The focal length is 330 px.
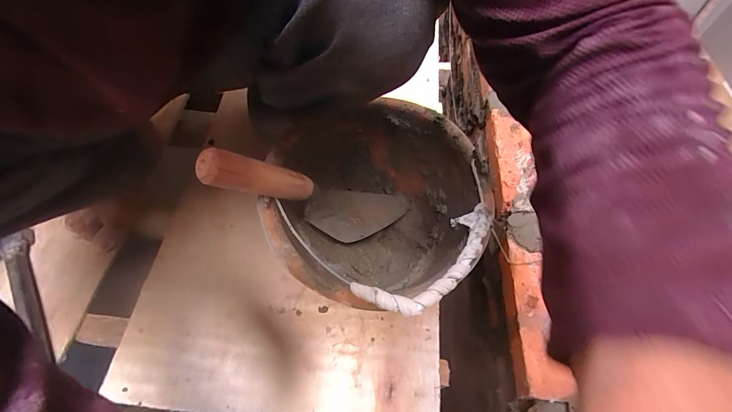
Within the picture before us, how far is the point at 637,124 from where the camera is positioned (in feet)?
0.467

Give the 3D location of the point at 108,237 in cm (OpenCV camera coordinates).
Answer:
(-38.1, 4.6, 49.3)

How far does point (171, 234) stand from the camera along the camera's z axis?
49.5cm

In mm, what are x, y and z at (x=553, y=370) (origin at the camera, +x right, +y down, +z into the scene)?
(203, 178, 362)

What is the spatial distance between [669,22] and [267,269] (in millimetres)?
472

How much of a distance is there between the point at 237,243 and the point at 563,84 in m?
0.459

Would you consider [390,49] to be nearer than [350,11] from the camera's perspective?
No

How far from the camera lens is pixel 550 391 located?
1.169ft

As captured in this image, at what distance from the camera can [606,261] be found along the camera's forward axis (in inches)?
4.66

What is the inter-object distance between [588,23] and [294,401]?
1.488 feet

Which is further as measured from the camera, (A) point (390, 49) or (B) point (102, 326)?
(B) point (102, 326)

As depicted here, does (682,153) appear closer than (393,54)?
Yes

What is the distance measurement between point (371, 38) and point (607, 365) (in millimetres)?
198

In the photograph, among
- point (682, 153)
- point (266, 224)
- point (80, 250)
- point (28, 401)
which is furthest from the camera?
point (80, 250)

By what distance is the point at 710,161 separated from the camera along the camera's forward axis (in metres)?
0.125

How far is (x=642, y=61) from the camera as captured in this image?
0.495 feet

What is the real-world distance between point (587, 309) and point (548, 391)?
1.031ft

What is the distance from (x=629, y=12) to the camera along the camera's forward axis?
0.158m

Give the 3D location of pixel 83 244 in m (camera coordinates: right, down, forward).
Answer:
(-0.419, 0.057, 0.495)

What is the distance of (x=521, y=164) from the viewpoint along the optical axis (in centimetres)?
49.1

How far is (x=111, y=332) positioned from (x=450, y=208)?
477 millimetres

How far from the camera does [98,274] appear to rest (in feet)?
1.563

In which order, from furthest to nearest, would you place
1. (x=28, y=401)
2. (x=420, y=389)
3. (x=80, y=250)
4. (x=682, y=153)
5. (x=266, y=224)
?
(x=80, y=250), (x=420, y=389), (x=266, y=224), (x=28, y=401), (x=682, y=153)
